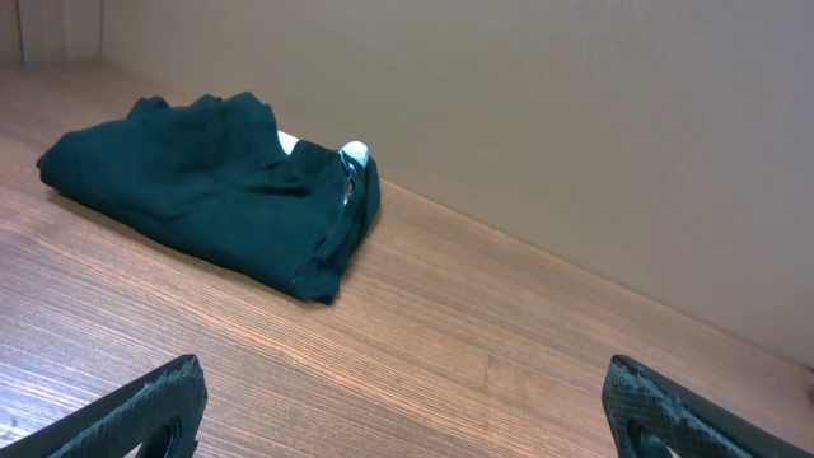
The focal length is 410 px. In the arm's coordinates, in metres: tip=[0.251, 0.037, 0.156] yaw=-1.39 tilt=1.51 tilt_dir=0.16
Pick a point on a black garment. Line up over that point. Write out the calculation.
Black garment: at (185, 169)
Spot straight below the gripper: below the picture
Offset right in the picture ~ -0.165 m
Offset up in the picture ~ 0.284 m
Picture right, in the arm's axes = (cos(yaw), sin(yaw)) = (cos(-1.39), sin(-1.39)) = (0.180, -0.984)
Picture up, in the arm's axes = (-sin(yaw), cos(yaw)) = (0.984, 0.180)
Move = offset right * picture right + offset up * picture up = -0.165 * (0.180, -0.984) + 0.284 * (0.984, 0.180) = (0.250, 0.213) m
Goal = tip + move = (0.251, 0.037) + (0.250, 0.213) = (0.501, 0.250) m
Distance to move = sqrt(0.250**2 + 0.213**2) = 0.328 m
Lined up to begin with (within 0.02 m)? 0.328 >= 0.02, so no
